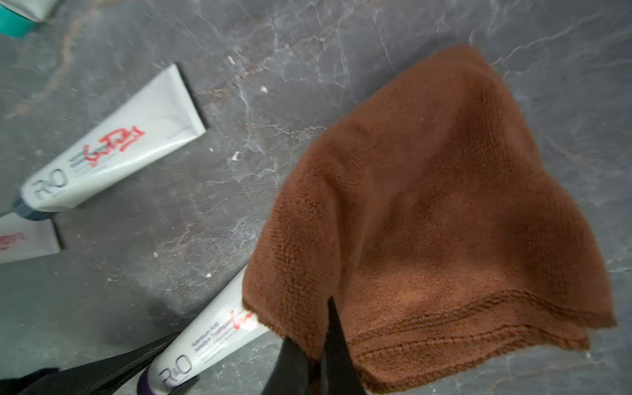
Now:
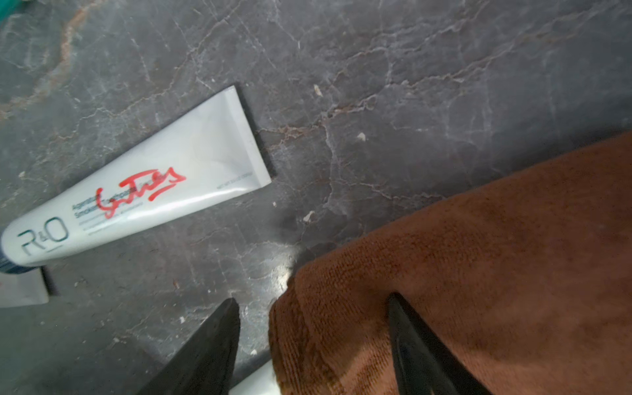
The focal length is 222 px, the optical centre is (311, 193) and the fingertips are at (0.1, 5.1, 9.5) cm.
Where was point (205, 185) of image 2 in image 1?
[158, 137]
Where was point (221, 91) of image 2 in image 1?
[166, 68]
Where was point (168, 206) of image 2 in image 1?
[134, 155]
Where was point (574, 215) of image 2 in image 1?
[406, 114]
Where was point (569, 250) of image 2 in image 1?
[407, 142]
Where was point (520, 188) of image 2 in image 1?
[372, 106]
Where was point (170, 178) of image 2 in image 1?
[134, 134]
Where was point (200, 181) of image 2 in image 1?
[155, 135]
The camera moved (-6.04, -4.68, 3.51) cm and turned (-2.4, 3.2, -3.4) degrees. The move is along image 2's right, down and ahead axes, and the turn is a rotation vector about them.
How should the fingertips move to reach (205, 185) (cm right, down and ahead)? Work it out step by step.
In image 1: (158, 137)
Lens distortion: small
With the camera's turn undone = (158, 137) rotated by (2.4, -3.2, 3.4) degrees = (141, 115)
Parallax in y = 115 − 185 = -70 px
Pixels from centre = 115 − 193 = -78 px
Depth = (focal length × move down − pixels from centre × move ahead) / parallax = (222 × (-4.68) − (-78) × 3.51) / (-70) = (-1038.96 − (-273.78)) / (-70) = -765.18 / (-70) = 10.9 cm
Right of the camera = (x − centre x) × depth / focal length = (205 − 311) × 10.9 / 222 = -5.2 cm
Down from the camera = (y − centre y) × depth / focal length = (185 − 193) × 10.9 / 222 = -0.4 cm
Offset = (right, down, depth) − fingertips = (-5.2, -0.4, 10.9) − (0.1, 5.1, 9.5) = (-5.3, -5.5, 1.4) cm
Would closing now pinch that exact spot? no
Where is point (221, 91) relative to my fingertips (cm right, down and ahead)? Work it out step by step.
In image 1: (166, 68)
Lens distortion: small
With the camera's turn undone = (166, 68) rotated by (2.4, -3.2, 3.4) degrees = (152, 41)
Parallax in x = 152 − 221 = -69 px
Pixels from centre = 152 − 311 = -159 px
Depth = (focal length × move right − pixels from centre × move ahead) / parallax = (222 × (-6.04) − (-159) × 3.51) / (-69) = (-1340.88 − (-558.09)) / (-69) = -782.79 / (-69) = 11.3 cm
Right of the camera ≈ -4.6 cm
Down from the camera ≈ -4.8 cm
Offset = (right, down, depth) − fingertips = (-4.6, -4.8, 11.3) − (0.1, 5.1, 9.5) = (-4.7, -9.9, 1.8) cm
Would closing now pinch that exact spot? no
